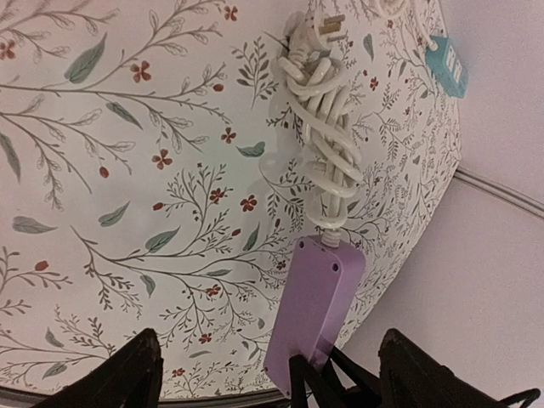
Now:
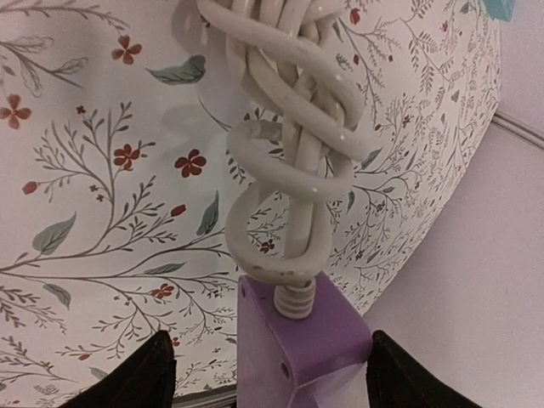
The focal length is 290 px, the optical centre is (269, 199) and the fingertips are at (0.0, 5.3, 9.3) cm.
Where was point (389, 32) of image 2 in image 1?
[366, 122]
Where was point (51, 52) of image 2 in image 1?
[190, 129]
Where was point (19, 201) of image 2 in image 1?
[149, 214]
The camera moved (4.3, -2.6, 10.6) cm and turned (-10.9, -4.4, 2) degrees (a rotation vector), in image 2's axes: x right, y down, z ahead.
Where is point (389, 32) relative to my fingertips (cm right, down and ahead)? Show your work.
Match in image 1: (366, 122)
Lens distortion: too large to triangulate
Estimated depth ≈ 18.3 cm
Right of the camera ≈ 9.2 cm
Down from the camera ≈ -12.7 cm
Offset = (right, down, depth) − fingertips = (9.2, -12.7, 18.3) − (0.0, 5.3, 9.3) = (9.2, -18.0, 9.0) cm
If I closed now, would that point be between the fingertips? no
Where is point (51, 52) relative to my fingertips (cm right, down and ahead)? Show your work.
Match in image 1: (190, 129)
Lens distortion: too large to triangulate
Estimated depth ≈ 8.2 cm
Right of the camera ≈ -8.6 cm
Down from the camera ≈ -5.8 cm
Offset = (right, down, depth) − fingertips = (-8.6, -5.8, 8.2) − (0.0, 5.3, 9.3) = (-8.6, -11.1, -1.1) cm
If I closed now, would that point be between the fingertips? no
